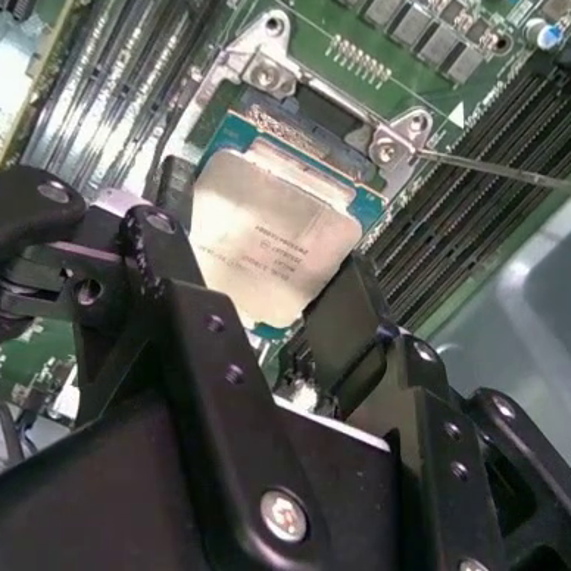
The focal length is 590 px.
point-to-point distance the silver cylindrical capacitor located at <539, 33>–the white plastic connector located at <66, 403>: 222 millimetres.
